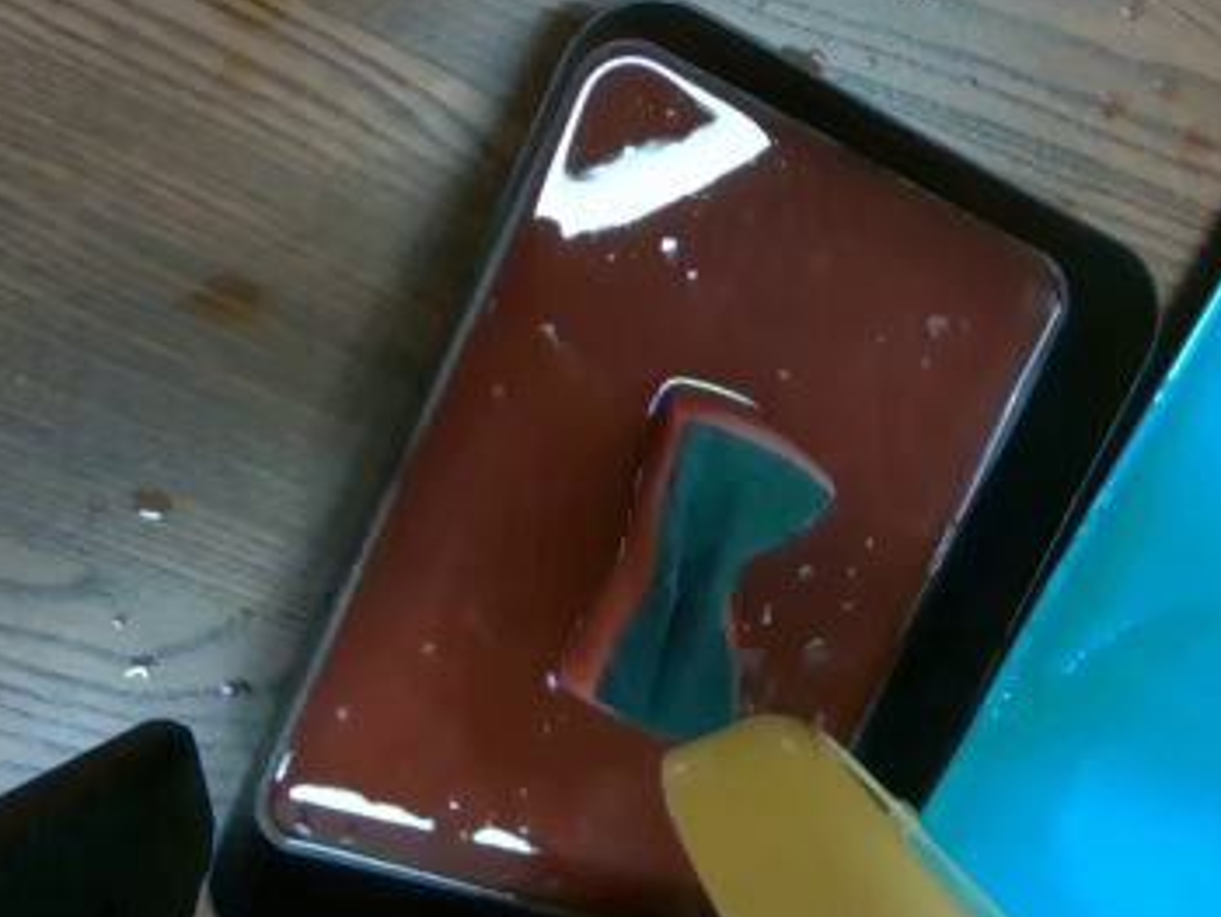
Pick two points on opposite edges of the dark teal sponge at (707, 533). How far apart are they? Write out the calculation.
Physical span ≈ 9.2 cm
Endpoints: (626, 719), (757, 422)
Span in the image = √((757 - 626)² + (719 - 422)²) = 325 px
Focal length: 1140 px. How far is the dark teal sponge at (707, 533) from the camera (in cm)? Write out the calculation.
Depth = focal length · physical span / span in the image = 1140 · 9.2 / 325 = 32.3 cm
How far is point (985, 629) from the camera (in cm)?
36.3
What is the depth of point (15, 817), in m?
0.073
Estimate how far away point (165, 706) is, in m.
0.315
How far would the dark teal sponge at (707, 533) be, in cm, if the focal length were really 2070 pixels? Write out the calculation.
Depth = focal length · physical span / span in the image = 2070 · 9.2 / 325 = 58.6 cm
